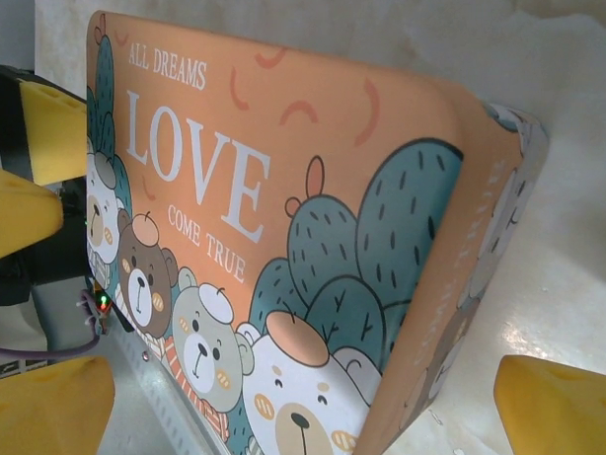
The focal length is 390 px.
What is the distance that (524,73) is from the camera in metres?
0.119

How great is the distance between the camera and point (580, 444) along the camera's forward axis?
0.067 metres

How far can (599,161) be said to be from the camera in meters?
0.109

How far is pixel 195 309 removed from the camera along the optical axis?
0.440ft

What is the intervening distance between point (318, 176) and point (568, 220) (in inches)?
3.27

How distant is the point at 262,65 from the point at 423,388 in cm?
10.9

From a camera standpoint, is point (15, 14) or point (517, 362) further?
point (15, 14)

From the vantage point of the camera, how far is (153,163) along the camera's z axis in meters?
0.139

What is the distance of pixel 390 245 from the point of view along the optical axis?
0.077 m

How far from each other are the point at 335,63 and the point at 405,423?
0.372ft

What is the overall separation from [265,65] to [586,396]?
95 millimetres

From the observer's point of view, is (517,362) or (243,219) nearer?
(517,362)

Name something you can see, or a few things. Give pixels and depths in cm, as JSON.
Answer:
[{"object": "tin", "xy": [282, 235], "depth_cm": 9.7}]

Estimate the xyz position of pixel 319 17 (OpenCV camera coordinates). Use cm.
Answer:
(0.7, -9.2, 16.9)

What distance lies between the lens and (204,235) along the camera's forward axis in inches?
4.84

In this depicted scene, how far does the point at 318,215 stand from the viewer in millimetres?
88

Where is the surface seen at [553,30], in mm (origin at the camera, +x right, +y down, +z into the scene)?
(73, -57, 112)
